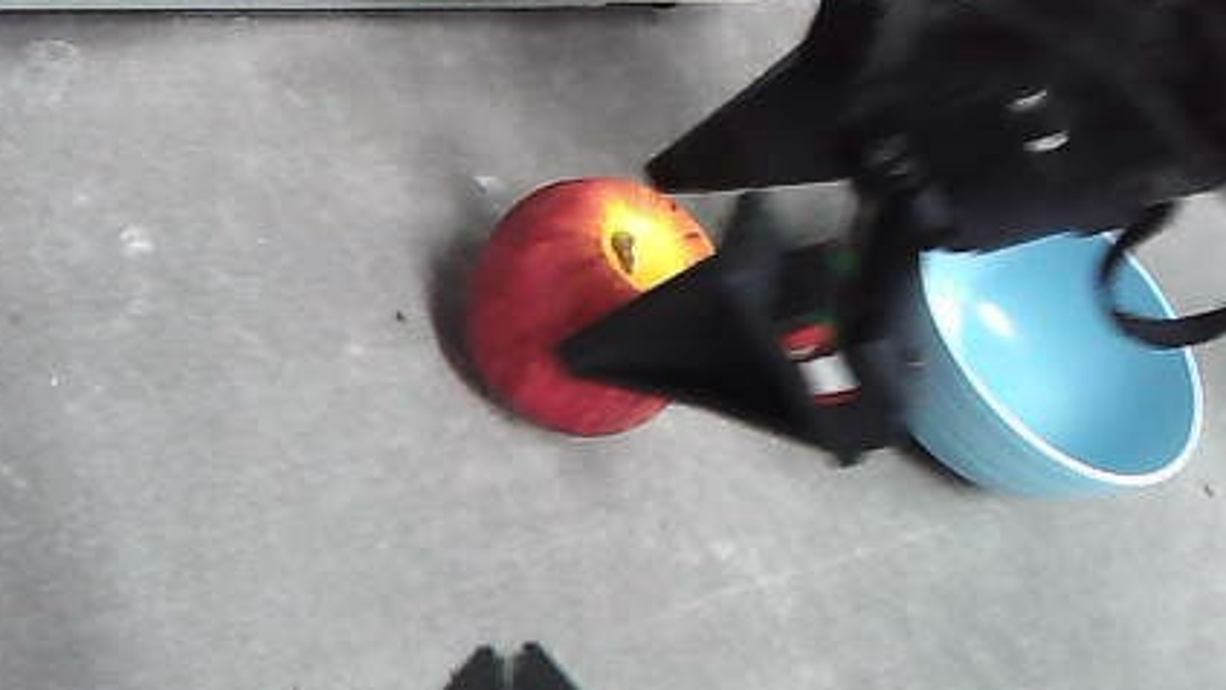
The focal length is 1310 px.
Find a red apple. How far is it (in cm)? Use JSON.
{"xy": [584, 244], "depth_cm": 36.6}
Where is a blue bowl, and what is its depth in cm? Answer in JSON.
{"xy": [1027, 363], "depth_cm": 51.0}
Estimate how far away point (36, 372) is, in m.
0.34
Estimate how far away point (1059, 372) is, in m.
0.50
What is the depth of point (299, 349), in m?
0.38
